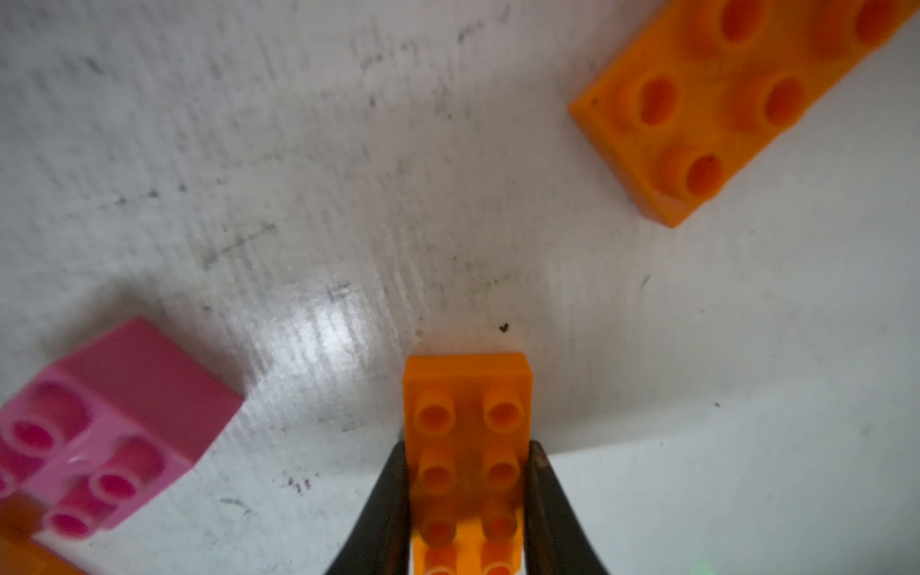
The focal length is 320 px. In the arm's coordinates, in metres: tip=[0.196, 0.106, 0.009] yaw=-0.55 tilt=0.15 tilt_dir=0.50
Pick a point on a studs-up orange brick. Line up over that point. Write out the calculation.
Studs-up orange brick: at (717, 78)
Spot straight below the gripper: (469, 465)
Error right in the image ≈ 0.047 m
Error up in the image ≈ 0.094 m
Image right, in the arm's axes = (cos(yaw), sin(yaw)) = (cos(-0.55), sin(-0.55)) = (0.853, -0.523)
Image up, in the arm's axes = (-sin(yaw), cos(yaw)) = (0.523, 0.853)
Move = error right * image right + error up * image up = 0.047 * (0.853, -0.523) + 0.094 * (0.523, 0.853) = (0.089, 0.056) m
New position = tip + move = (0.196, 0.106) + (0.089, 0.056) = (0.285, 0.162) m
Length of the move = sqrt(0.089^2 + 0.056^2) = 0.105 m
Already lined up (within 0.02 m)? 0.105 >= 0.02, so no
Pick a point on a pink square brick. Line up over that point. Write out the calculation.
Pink square brick: at (113, 422)
Spot straight below the gripper: (469, 465)
Error right in the image ≈ -0.075 m
Error up in the image ≈ 0.032 m
Image right, in the arm's axes = (cos(yaw), sin(yaw)) = (cos(-0.55), sin(-0.55)) = (0.853, -0.523)
Image up, in the arm's axes = (-sin(yaw), cos(yaw)) = (0.523, 0.853)
Move = error right * image right + error up * image up = -0.075 * (0.853, -0.523) + 0.032 * (0.523, 0.853) = (-0.047, 0.067) m
New position = tip + move = (0.196, 0.106) + (-0.047, 0.067) = (0.149, 0.173) m
Length of the move = sqrt((-0.047)^2 + 0.067^2) = 0.082 m
Already lined up (within 0.02 m)? 0.082 >= 0.02, so no
